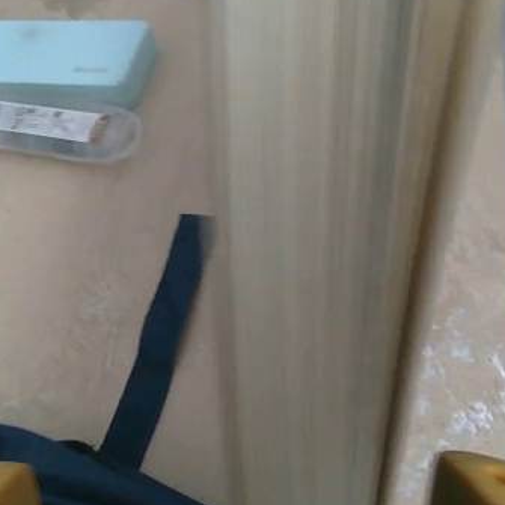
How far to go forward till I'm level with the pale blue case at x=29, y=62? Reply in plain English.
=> About 37.8 centimeters along the axis.
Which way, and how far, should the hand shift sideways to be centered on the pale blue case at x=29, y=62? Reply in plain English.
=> Looks like 14.4 centimeters left.
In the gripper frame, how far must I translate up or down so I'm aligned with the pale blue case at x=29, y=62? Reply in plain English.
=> Nudge it 1.8 centimeters up.
